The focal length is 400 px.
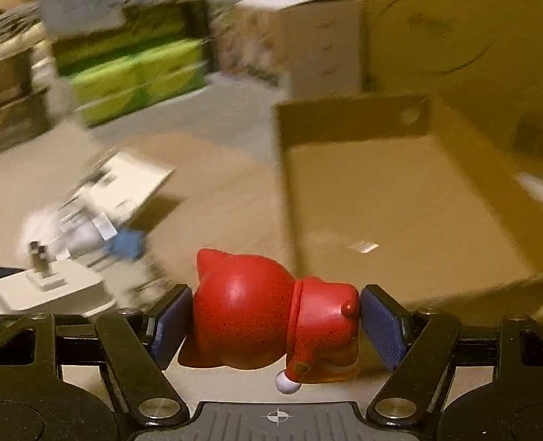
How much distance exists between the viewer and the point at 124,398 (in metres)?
0.062

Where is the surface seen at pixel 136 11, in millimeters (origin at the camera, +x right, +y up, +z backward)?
(-260, 394, -661)

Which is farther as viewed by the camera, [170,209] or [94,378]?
[170,209]

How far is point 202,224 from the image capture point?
410mm

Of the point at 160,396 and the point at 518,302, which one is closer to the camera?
the point at 160,396

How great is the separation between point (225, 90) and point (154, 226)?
16.17 inches

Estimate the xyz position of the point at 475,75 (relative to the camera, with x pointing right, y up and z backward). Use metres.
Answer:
(0.246, 0.172, -0.419)

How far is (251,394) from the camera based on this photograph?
256mm

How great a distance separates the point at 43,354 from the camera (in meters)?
0.069

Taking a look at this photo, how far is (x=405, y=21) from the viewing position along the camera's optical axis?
460 millimetres

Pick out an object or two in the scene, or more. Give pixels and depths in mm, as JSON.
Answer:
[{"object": "red cat figurine", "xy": [262, 313], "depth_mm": 121}, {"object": "tall cardboard box", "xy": [466, 1], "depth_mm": 377}, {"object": "open shallow cardboard box", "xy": [390, 200], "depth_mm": 412}, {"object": "adapter", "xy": [51, 289], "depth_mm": 170}]

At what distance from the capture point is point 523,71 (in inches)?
14.35

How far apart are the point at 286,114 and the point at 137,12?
417 mm

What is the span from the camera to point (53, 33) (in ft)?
1.935

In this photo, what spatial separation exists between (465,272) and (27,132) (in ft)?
2.454

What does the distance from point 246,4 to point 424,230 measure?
386mm

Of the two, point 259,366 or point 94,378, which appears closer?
point 259,366

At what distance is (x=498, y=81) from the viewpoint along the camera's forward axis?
397 millimetres
